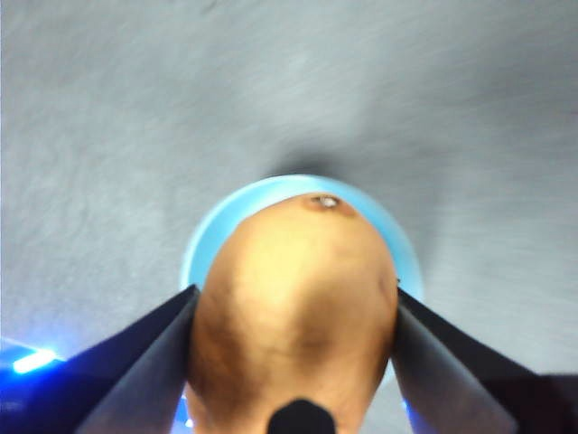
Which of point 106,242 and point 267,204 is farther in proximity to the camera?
point 106,242

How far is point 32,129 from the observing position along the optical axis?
0.274 meters

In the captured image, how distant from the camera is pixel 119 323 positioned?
27.3cm

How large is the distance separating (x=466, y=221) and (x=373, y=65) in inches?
4.53

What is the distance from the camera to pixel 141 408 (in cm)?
8.8

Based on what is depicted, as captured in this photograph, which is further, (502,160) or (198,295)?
(502,160)

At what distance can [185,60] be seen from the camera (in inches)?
10.48

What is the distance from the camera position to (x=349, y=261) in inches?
3.76

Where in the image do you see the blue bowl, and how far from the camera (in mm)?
(203, 250), 215 mm

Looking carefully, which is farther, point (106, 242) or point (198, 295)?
point (106, 242)

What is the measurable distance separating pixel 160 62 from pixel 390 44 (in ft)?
0.488

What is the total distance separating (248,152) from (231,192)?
0.028m

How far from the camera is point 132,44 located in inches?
10.56

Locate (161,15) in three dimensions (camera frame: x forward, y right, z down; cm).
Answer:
(26.7, -8.8, -13.0)

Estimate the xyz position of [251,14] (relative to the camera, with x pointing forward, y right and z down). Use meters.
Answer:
(0.263, -0.029, -0.130)

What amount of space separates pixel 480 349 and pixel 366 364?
2.5cm

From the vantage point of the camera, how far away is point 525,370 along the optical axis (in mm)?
83

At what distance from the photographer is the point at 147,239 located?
270 millimetres
